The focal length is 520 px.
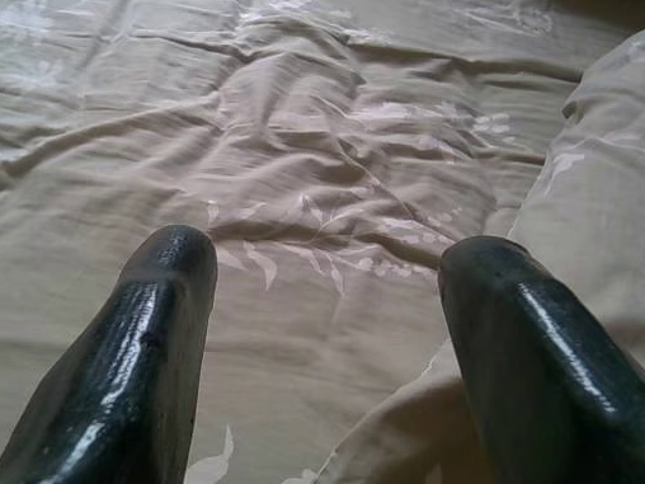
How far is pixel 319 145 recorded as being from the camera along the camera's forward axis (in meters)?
0.498

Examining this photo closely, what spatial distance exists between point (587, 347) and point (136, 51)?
1.883 ft

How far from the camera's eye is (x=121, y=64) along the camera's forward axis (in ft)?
1.710

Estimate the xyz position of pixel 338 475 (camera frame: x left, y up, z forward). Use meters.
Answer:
(-0.008, -0.128, 0.282)

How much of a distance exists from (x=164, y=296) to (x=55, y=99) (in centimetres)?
48.7

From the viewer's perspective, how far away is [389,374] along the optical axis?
14.58 inches

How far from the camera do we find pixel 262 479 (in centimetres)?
31.1

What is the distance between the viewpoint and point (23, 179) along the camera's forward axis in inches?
16.08

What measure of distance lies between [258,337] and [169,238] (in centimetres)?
28.5

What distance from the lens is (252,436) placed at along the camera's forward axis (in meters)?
0.325

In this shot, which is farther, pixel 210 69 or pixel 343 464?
pixel 210 69

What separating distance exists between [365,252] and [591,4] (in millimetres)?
656

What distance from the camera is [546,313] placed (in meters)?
0.072

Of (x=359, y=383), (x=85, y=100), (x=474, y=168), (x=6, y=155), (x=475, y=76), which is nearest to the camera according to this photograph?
(x=359, y=383)

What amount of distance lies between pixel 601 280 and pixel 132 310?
0.321 m

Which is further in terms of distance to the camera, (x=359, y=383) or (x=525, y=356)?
(x=359, y=383)

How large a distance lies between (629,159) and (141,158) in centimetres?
40.9

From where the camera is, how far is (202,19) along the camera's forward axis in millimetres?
597

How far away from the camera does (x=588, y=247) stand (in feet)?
1.135

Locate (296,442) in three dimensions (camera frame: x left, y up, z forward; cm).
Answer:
(1.7, -12.9, 32.8)

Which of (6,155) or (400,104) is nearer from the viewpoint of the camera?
(6,155)

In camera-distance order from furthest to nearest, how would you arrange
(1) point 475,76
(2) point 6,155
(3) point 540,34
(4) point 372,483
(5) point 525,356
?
(3) point 540,34, (1) point 475,76, (2) point 6,155, (4) point 372,483, (5) point 525,356

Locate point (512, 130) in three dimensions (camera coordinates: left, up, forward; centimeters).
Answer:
(-21.3, 12.7, 58.2)
